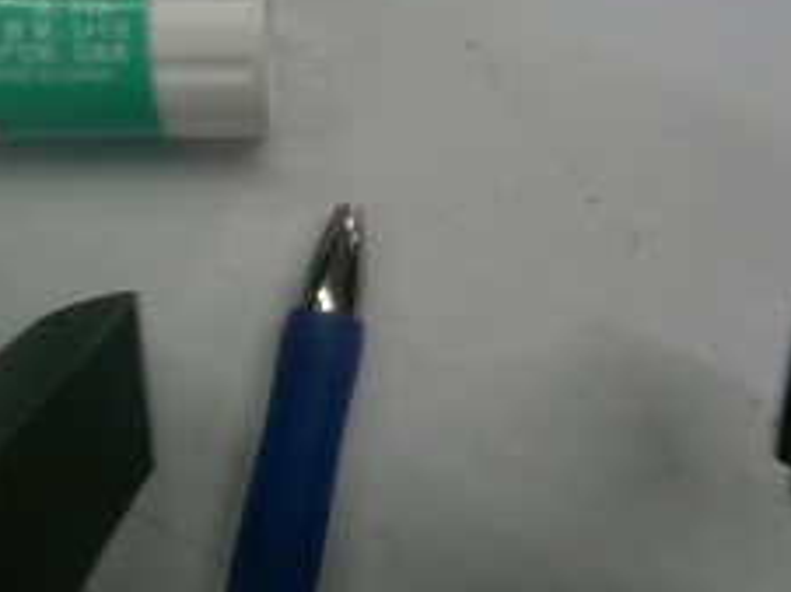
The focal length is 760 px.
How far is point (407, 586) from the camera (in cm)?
11.0
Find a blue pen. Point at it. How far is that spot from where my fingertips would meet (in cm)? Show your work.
Where the fingertips would meet: pixel (454, 330), depth ≈ 11.2 cm
Blue pen: pixel (295, 446), depth ≈ 10.2 cm
Forward = object depth − fingertip depth = 10.2 − 11.2 = -1.0 cm
Right of the fingertips ≈ -2.2 cm
Down from the fingertips ≈ 1.5 cm
Total distance = √(forward² + right² + down²) = √((-1.0)² + (-2.2)² + 1.5²) = 2.8 cm
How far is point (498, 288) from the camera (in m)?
0.118
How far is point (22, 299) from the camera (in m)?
0.111
